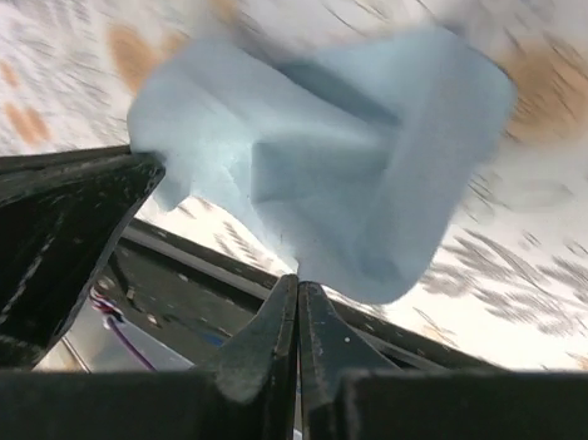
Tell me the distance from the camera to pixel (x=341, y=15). 15.3 cm
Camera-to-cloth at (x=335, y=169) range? 16.2 cm
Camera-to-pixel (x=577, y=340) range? 16.2 cm
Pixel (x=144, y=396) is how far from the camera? 3.2 cm
